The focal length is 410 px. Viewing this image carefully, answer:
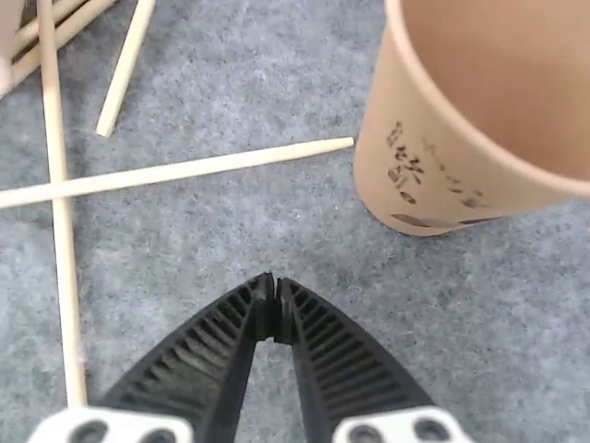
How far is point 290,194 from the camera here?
0.533 feet

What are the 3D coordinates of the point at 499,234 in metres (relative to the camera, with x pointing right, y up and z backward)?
(0.077, -0.005, -0.164)

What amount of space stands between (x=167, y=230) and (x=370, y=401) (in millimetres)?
103

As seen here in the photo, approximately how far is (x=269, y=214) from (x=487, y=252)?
0.281ft

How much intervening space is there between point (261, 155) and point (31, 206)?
0.285 feet

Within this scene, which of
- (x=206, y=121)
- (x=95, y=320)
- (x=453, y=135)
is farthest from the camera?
(x=206, y=121)

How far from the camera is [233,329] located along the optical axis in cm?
10.5

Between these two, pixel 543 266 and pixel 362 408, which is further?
pixel 543 266

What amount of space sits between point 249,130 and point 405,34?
0.102 m

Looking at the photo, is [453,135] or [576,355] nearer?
[453,135]

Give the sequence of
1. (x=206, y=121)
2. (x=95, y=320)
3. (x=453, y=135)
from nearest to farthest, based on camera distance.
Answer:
(x=453, y=135) < (x=95, y=320) < (x=206, y=121)

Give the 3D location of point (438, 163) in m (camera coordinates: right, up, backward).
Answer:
(0.029, 0.013, -0.090)

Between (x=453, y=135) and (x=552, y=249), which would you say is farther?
(x=552, y=249)

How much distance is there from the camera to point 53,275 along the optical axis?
5.84 inches

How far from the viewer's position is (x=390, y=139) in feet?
0.341

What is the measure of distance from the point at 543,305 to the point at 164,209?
14.8cm

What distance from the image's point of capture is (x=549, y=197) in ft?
0.256

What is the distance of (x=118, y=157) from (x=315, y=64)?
0.090 m

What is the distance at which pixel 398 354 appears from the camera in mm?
150

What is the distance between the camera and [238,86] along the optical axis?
17.4 centimetres

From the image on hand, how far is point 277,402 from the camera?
0.143m

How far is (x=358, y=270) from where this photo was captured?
15.6 centimetres

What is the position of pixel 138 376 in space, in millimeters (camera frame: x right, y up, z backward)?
(-35, -32, -87)
